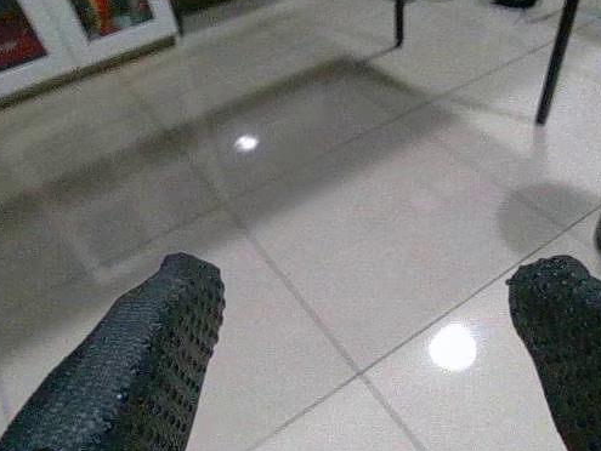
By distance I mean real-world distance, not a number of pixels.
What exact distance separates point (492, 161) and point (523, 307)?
1106 millimetres

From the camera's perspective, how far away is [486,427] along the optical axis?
0.74 metres

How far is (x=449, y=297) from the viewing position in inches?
35.35

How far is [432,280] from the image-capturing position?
0.93m

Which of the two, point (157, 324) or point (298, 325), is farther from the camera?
point (298, 325)

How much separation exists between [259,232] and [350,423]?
17.97 inches

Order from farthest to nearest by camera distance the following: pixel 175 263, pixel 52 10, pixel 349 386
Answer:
pixel 52 10
pixel 349 386
pixel 175 263

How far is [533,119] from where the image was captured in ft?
3.90

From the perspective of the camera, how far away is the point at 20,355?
0.96 metres

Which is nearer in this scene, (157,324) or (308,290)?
(157,324)

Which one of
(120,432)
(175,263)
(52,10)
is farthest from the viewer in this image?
(52,10)

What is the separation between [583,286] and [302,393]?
797mm

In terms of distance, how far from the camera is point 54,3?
1.43m

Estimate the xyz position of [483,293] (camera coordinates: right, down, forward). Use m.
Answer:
(0.342, 0.128, 0.892)

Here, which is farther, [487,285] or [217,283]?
[487,285]

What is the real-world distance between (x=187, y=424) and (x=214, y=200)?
1.10m

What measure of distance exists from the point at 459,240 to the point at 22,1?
131.6 centimetres

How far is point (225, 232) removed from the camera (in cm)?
109.0

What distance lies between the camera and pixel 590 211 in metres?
0.97

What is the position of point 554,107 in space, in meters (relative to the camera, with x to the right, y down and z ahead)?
(0.643, -0.300, 1.207)

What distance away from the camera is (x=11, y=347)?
97.4 centimetres

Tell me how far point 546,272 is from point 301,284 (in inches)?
34.98

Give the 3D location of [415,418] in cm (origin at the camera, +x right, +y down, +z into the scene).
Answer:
(18.5, 31.0, 76.8)
